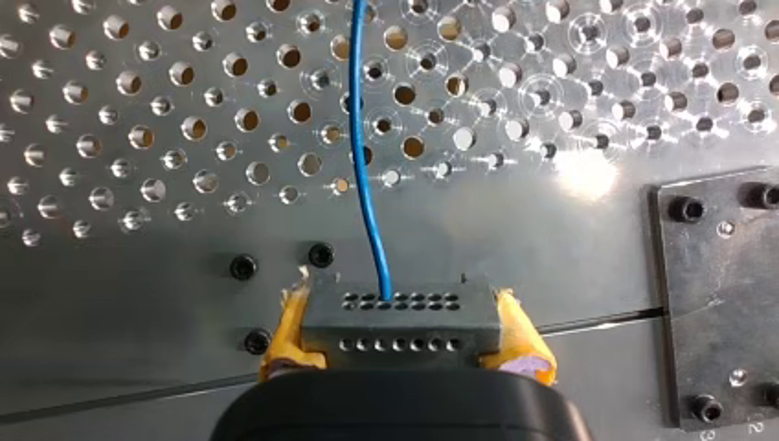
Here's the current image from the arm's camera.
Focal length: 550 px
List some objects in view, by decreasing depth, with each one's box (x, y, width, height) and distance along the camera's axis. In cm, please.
black bolt: [693, 395, 31, 28]; 21.8 cm
black bolt: [244, 329, 28, 26]; 21.7 cm
black bolt: [309, 243, 25, 25]; 21.4 cm
gray metal plate: [656, 169, 123, 261]; 21.4 cm
black bolt: [230, 254, 27, 27]; 21.4 cm
gray metal plate: [0, 0, 779, 412]; 20.9 cm
black bolt: [669, 197, 37, 27]; 20.9 cm

